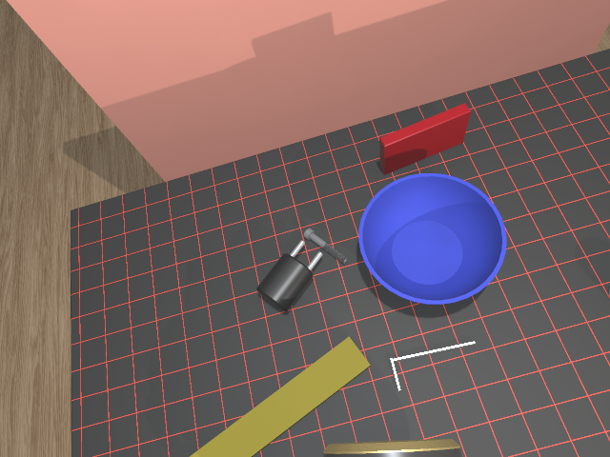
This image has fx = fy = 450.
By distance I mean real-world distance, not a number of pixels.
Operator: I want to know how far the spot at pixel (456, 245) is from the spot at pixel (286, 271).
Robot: 14 centimeters
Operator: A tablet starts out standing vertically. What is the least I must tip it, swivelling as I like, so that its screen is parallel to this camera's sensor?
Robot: 64°
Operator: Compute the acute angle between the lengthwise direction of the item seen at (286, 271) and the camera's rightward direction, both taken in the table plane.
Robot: 53°
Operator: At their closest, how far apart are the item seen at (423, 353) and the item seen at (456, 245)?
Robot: 4 centimeters
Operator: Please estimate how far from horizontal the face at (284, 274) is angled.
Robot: 0°
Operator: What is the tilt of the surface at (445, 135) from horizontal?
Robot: 90°
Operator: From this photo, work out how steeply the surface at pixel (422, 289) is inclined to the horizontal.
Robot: 45°
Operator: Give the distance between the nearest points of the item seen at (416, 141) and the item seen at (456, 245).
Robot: 3 centimeters
